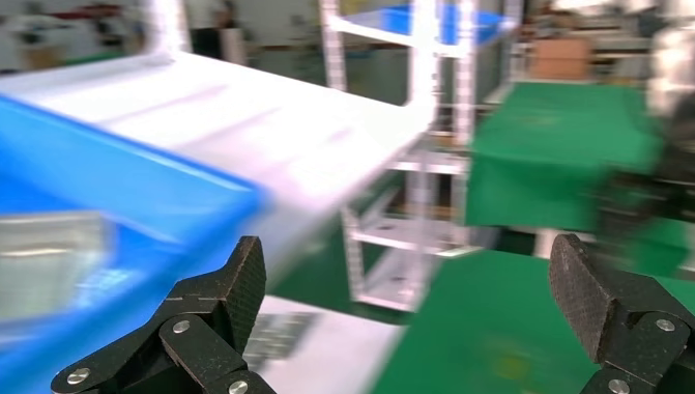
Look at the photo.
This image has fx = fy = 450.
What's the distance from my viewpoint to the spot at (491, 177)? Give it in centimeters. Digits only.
130.5

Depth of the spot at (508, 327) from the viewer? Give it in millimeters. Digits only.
627

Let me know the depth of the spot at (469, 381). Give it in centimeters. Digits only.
54.9

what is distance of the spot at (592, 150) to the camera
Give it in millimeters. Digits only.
1248

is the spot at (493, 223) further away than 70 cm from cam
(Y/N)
Y

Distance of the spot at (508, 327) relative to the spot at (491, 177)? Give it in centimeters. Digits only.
74.6

